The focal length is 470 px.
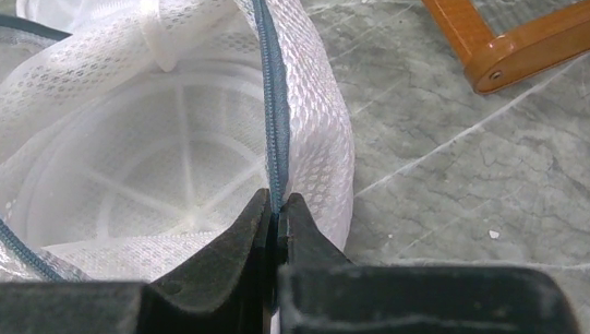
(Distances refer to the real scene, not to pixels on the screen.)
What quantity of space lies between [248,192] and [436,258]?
9.5cm

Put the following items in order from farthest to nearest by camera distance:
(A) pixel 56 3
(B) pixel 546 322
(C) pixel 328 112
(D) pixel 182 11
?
(A) pixel 56 3 > (D) pixel 182 11 > (C) pixel 328 112 > (B) pixel 546 322

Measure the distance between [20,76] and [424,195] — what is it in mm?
184

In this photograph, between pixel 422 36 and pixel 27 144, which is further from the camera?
pixel 422 36

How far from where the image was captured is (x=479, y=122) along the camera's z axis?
9.52 inches

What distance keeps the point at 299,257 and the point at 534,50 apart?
183mm

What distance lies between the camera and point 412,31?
264 millimetres

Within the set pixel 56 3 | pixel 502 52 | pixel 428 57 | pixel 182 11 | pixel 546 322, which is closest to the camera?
pixel 546 322

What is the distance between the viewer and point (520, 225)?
0.223 m

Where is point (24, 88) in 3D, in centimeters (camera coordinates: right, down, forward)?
(-10.4, -3.0, 18.0)

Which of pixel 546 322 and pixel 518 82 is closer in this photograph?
pixel 546 322

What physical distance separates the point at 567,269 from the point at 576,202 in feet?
0.106

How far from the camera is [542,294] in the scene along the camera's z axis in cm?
3.4

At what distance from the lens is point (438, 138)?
24.2 centimetres

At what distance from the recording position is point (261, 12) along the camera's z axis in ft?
0.505

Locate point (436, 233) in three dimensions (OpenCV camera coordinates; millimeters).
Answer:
(68, 31, 227)

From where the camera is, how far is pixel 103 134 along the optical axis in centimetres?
22.2

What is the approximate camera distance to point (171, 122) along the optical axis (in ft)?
0.767

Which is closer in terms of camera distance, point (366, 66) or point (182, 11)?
point (182, 11)

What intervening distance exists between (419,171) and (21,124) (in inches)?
7.07

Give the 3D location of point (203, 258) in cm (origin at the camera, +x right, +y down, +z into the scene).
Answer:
(-1.7, 1.7, 9.1)

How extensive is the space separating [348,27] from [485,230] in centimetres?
13.4

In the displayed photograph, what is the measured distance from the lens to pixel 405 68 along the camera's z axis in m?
0.257
